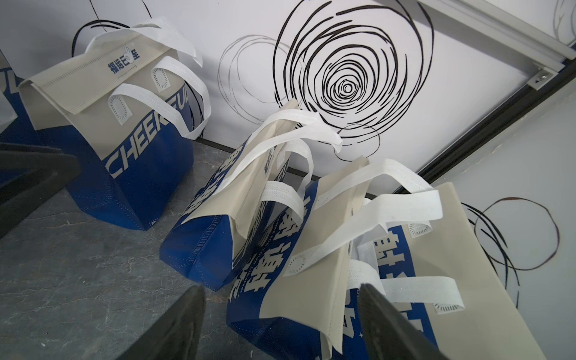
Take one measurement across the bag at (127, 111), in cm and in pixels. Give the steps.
Physical size ~ 25.4 cm
Edges: (90, 42), (172, 193)
Size in pixels = sqrt((172 - 90)**2 + (193 - 42)**2) = 172 px
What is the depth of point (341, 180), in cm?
26.0
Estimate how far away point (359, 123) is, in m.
0.50
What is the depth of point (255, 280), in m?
0.25
